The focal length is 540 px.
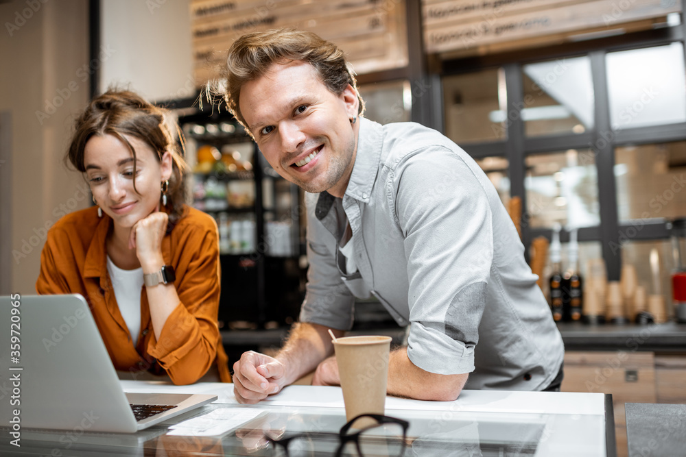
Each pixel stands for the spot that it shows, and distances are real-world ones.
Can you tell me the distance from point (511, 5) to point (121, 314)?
2.22m

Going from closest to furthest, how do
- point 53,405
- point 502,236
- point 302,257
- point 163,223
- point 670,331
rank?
1. point 53,405
2. point 502,236
3. point 163,223
4. point 670,331
5. point 302,257

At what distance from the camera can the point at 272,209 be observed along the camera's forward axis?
2.97 m

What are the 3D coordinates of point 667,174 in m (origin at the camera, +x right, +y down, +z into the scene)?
(1.57, -0.26, 2.63)

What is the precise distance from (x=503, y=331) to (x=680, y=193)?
1.96m

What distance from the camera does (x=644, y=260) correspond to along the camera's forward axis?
263cm

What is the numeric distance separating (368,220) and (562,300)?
5.68 feet

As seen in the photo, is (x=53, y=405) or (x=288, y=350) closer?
(x=53, y=405)

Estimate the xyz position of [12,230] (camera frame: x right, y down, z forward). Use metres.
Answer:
(-1.83, 0.01, 3.00)

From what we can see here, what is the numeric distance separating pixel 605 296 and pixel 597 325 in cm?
17

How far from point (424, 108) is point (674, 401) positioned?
1700 mm

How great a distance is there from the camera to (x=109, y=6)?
3.19 meters

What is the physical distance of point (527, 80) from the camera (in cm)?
283

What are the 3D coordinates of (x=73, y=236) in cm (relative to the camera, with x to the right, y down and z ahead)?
(-72, 2, 146)

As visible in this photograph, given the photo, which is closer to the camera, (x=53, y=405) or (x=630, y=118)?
(x=53, y=405)

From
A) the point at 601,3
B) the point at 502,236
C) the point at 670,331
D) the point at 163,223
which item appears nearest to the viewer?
the point at 502,236

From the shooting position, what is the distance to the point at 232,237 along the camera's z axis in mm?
2871

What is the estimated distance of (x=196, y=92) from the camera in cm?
310

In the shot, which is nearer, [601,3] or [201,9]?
[601,3]

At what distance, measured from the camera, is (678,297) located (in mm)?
2250

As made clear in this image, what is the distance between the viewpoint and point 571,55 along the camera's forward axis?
8.88ft

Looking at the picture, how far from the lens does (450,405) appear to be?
88 cm

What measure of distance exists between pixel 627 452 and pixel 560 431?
10cm
